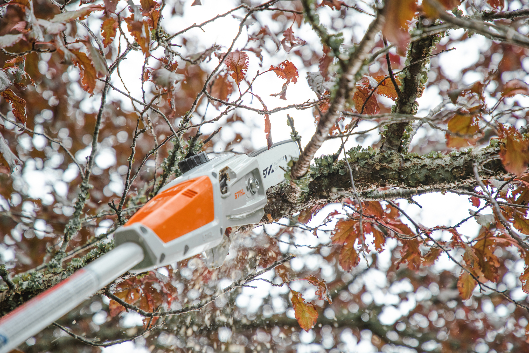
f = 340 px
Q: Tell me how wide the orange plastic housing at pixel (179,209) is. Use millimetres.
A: 70 millimetres
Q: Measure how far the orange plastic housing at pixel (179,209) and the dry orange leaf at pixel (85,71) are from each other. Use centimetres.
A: 24.7 centimetres
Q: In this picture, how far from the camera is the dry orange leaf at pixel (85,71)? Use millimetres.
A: 507 millimetres
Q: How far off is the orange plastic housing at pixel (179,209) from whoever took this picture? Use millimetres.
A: 492 millimetres
